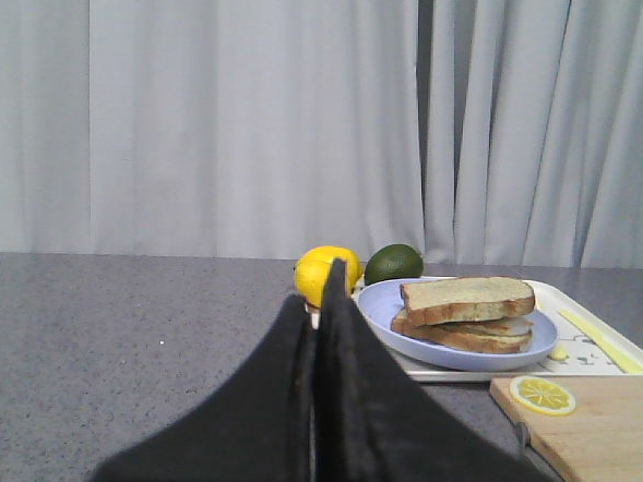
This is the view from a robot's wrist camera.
Tell me the distance from the viewpoint to the point at (20, 176).
Options: 343.1 centimetres | 76.5 centimetres | 162.0 centimetres | 36.1 centimetres

76.5 centimetres

Which one is closer up, the point at (415, 75) or the point at (159, 360)?
Options: the point at (159, 360) | the point at (415, 75)

the point at (159, 360)

Depth of the point at (185, 128) from the viewer?
Options: 39.3 centimetres | 110.5 centimetres | 55.5 centimetres | 78.3 centimetres

78.3 centimetres

How far does the camera sit from the point at (429, 46)?
Options: 35.6 centimetres | 53.0 centimetres | 78.8 centimetres

78.8 centimetres

